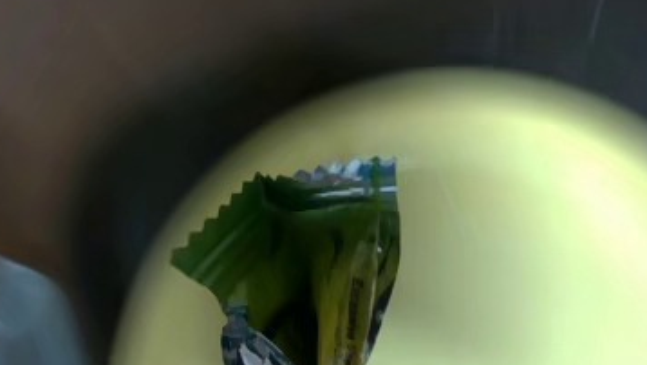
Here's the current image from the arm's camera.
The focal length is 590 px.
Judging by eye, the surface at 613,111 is 21cm from the camera.
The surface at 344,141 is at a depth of 19cm.
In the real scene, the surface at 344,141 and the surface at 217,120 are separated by 5cm, point to point.
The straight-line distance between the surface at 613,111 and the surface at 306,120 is 11cm.
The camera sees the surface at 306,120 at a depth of 21cm.
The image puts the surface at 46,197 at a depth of 21cm.
